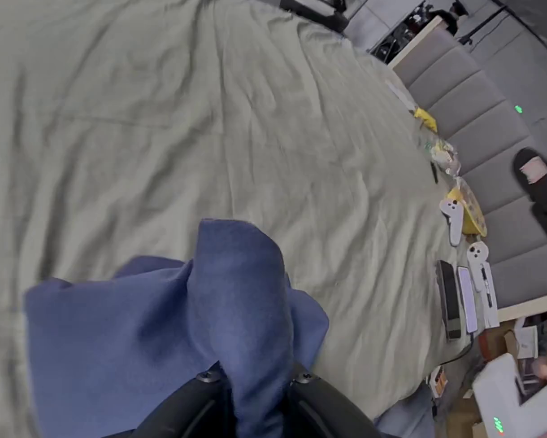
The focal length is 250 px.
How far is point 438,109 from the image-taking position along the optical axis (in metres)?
0.841

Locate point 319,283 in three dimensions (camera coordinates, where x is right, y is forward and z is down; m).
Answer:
(0.052, 0.281, 0.072)

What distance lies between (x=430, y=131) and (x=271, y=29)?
66.5 cm

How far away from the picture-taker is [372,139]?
20.56 inches

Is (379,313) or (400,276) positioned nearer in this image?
(379,313)

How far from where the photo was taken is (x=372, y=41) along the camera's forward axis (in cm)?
222.9

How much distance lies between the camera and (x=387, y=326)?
0.309 m

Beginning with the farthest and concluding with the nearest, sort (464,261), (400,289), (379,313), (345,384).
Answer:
(464,261), (400,289), (379,313), (345,384)

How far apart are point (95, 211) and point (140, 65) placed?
243 mm

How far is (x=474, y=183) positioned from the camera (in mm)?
722

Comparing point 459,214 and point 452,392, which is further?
point 452,392

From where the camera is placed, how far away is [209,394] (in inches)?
2.94

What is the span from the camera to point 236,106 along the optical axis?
0.346 metres

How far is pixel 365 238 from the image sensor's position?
14.16 inches

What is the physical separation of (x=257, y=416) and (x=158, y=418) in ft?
0.124

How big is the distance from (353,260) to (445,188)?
0.559m

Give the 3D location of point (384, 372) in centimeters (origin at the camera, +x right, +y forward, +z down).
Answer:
(14.8, 27.3, 19.4)

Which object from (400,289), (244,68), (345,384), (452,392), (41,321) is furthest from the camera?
(452,392)

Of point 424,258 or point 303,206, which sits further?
point 424,258

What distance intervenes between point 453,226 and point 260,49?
24.23 inches

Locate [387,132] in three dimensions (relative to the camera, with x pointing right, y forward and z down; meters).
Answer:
(0.286, 0.588, -0.223)

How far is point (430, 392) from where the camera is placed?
0.321 meters

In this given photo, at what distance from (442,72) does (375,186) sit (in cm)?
84.4
